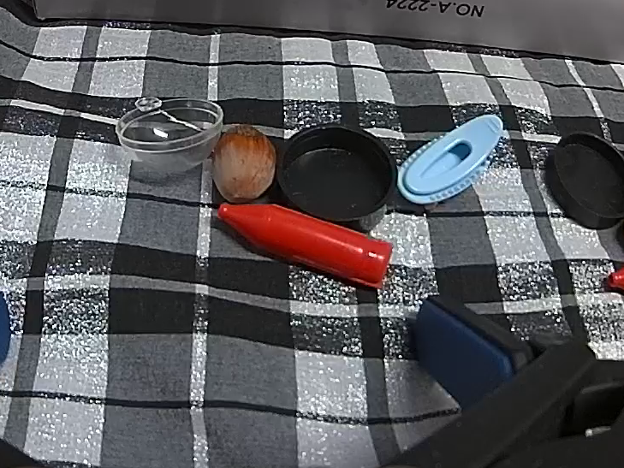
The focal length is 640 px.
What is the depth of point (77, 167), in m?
0.181
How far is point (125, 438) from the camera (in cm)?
13.0
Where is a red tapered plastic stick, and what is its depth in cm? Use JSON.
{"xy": [307, 241], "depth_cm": 15.9}
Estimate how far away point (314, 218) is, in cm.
16.6
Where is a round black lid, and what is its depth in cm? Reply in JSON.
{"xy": [592, 183], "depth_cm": 18.1}
